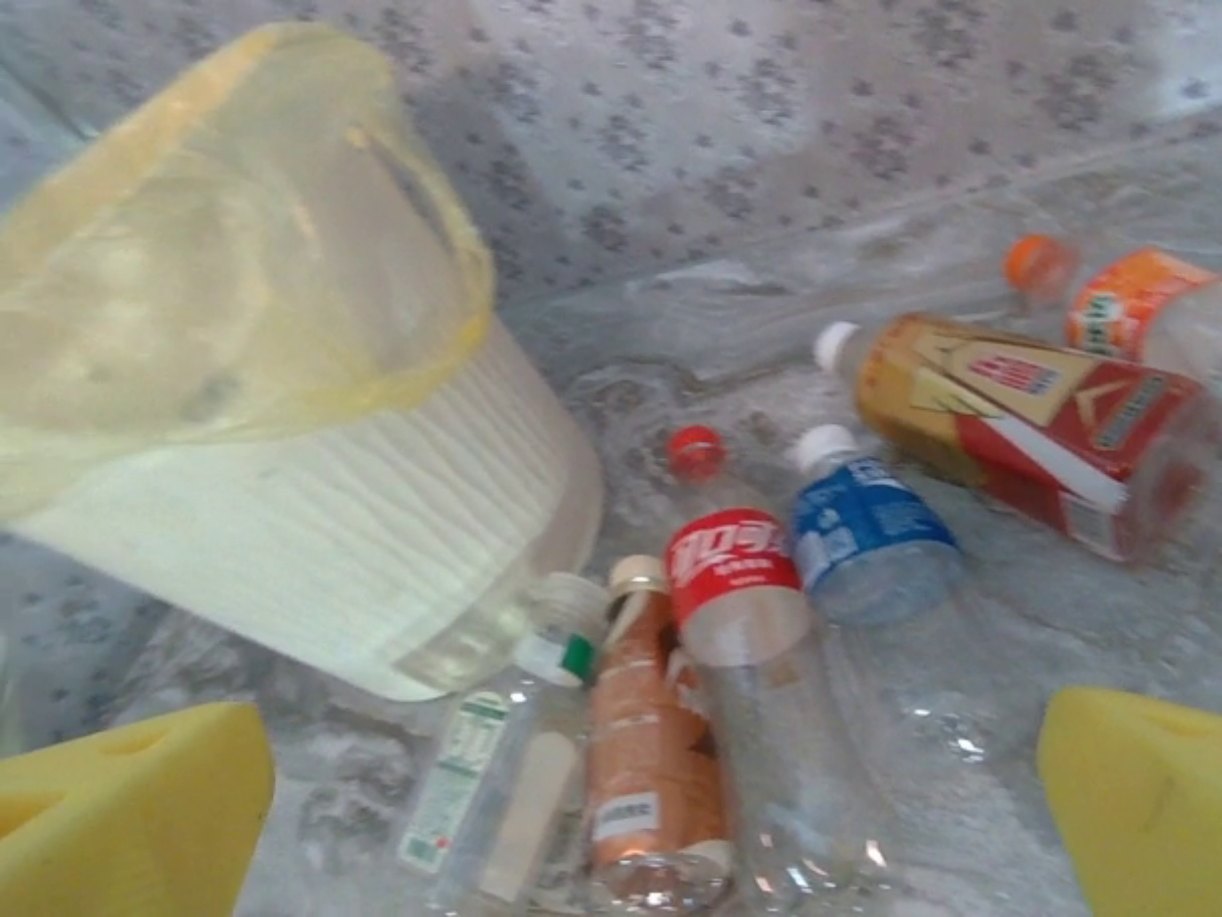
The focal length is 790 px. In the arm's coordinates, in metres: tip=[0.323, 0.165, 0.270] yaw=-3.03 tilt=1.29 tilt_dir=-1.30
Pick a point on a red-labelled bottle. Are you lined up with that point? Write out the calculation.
Red-labelled bottle: pixel (734, 586)
Where the gripper would land if lowered vertically: below the picture
Offset right in the picture: about -0.060 m
Offset up in the picture: about 0.157 m
Picture right, in the arm's axes = (cos(yaw), sin(yaw)) = (cos(-3.03), sin(-3.03)) = (-0.994, -0.111)
Picture up, in the arm's axes = (-sin(yaw), cos(yaw)) = (0.111, -0.994)
Move = offset right * picture right + offset up * picture up = -0.060 * (-0.994, -0.111) + 0.157 * (0.111, -0.994) = (0.077, -0.149) m
Goal = tip + move = (0.323, 0.165) + (0.077, -0.149) = (0.400, 0.016) m
Distance to move = sqrt(0.077^2 + (-0.149)^2) = 0.168 m
Lined up (within 0.02 m)? 0.168 >= 0.02, so no
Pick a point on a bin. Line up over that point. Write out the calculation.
Bin: pixel (284, 475)
Where the gripper would land if lowered vertically: below the picture
Offset right in the picture: about -0.199 m
Offset up in the picture: about 0.179 m
Picture right, in the arm's axes = (cos(yaw), sin(yaw)) = (cos(-3.03), sin(-3.03)) = (-0.994, -0.111)
Picture up, in the arm's axes = (-sin(yaw), cos(yaw)) = (0.111, -0.994)
Move = offset right * picture right + offset up * picture up = -0.199 * (-0.994, -0.111) + 0.179 * (0.111, -0.994) = (0.218, -0.156) m
Goal = tip + move = (0.323, 0.165) + (0.218, -0.156) = (0.541, 0.009) m
Distance to move = sqrt(0.218^2 + (-0.156)^2) = 0.268 m
Lined up before moving (within 0.02 m)? 0.268 >= 0.02, so no
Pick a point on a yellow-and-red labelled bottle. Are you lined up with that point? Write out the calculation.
Yellow-and-red labelled bottle: pixel (1026, 425)
Where the gripper would land if lowered vertically: below the picture
Offset right in the picture: about 0.072 m
Offset up in the picture: about 0.184 m
Picture right, in the arm's axes = (cos(yaw), sin(yaw)) = (cos(-3.03), sin(-3.03)) = (-0.994, -0.111)
Picture up, in the arm's axes = (-sin(yaw), cos(yaw)) = (0.111, -0.994)
Move = offset right * picture right + offset up * picture up = 0.072 * (-0.994, -0.111) + 0.184 * (0.111, -0.994) = (-0.051, -0.191) m
Goal = tip + move = (0.323, 0.165) + (-0.051, -0.191) = (0.272, -0.026) m
Distance to move = sqrt((-0.051)^2 + (-0.191)^2) = 0.198 m
Lined up (within 0.02 m)? 0.198 >= 0.02, so no
